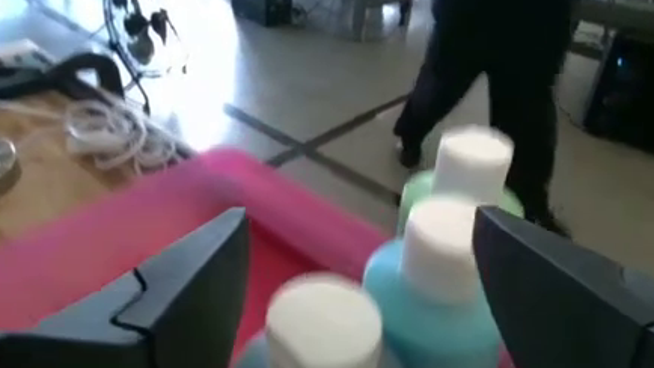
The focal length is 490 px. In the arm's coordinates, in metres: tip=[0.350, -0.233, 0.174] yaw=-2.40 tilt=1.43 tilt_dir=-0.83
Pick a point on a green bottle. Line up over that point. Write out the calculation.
Green bottle: at (469, 175)
Spot straight below the gripper: (368, 303)
Gap right in the image: about 0.042 m
Gap up in the image: about 0.066 m
Image right, in the arm's axes = (cos(yaw), sin(yaw)) = (cos(-2.40), sin(-2.40)) = (-0.737, -0.675)
Image up, in the arm's axes = (-sin(yaw), cos(yaw)) = (0.675, -0.737)
Move = gap right * image right + gap up * image up = 0.042 * (-0.737, -0.675) + 0.066 * (0.675, -0.737) = (0.014, -0.077) m
New position = tip + move = (0.350, -0.233) + (0.014, -0.077) = (0.364, -0.310) m
Length of the move = sqrt(0.014^2 + (-0.077)^2) = 0.078 m
Lined up already (within 0.02 m)? 0.078 >= 0.02, so no
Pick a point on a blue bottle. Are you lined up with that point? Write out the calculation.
Blue bottle: at (439, 288)
Spot straight below the gripper: (368, 303)
Gap right in the image: about 0.023 m
Gap up in the image: about 0.021 m
Image right, in the arm's axes = (cos(yaw), sin(yaw)) = (cos(-2.40), sin(-2.40)) = (-0.737, -0.675)
Image up, in the arm's axes = (-sin(yaw), cos(yaw)) = (0.675, -0.737)
Move = gap right * image right + gap up * image up = 0.023 * (-0.737, -0.675) + 0.021 * (0.675, -0.737) = (-0.003, -0.031) m
New position = tip + move = (0.350, -0.233) + (-0.003, -0.031) = (0.347, -0.264) m
Length of the move = sqrt((-0.003)^2 + (-0.031)^2) = 0.031 m
Lined up (within 0.02 m)? 0.031 >= 0.02, so no
